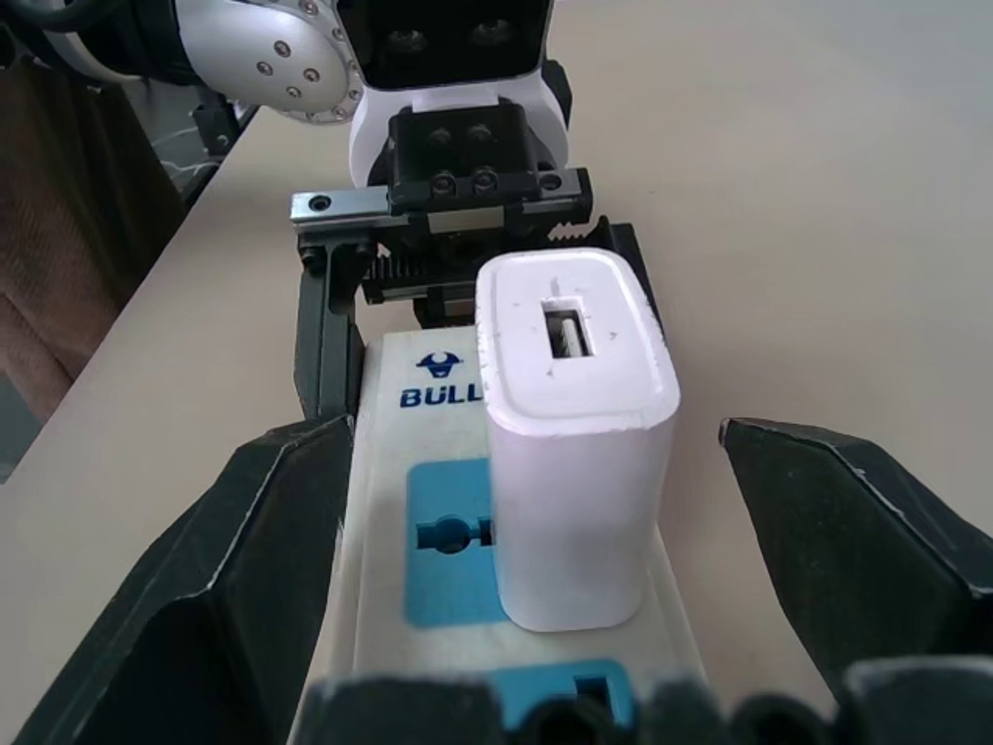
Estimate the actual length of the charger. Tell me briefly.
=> About 6.0 cm, I think.
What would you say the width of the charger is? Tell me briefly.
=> About 2.2 cm, judging by the image.
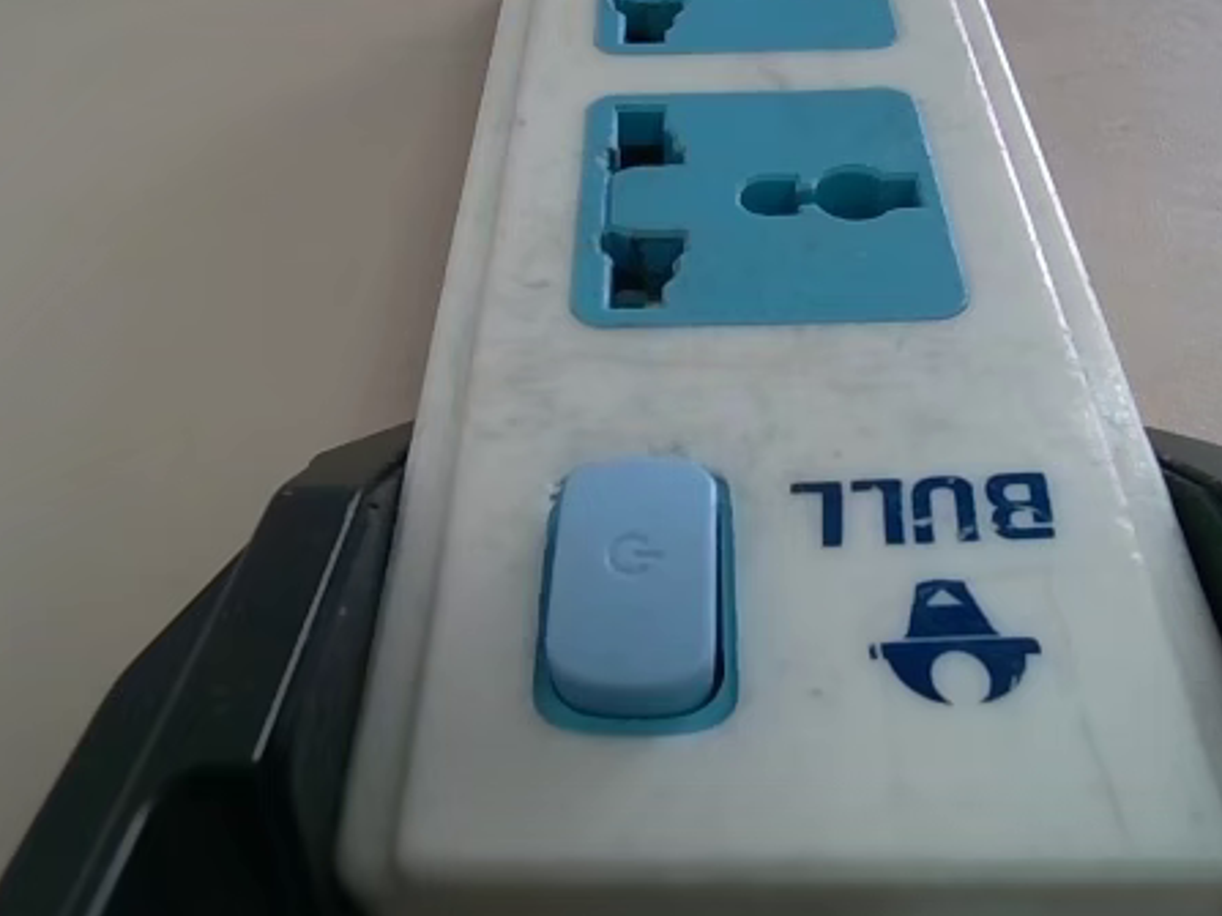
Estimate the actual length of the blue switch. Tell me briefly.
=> About 1.8 cm, I think.
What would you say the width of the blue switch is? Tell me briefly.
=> About 1.3 cm, judging by the image.
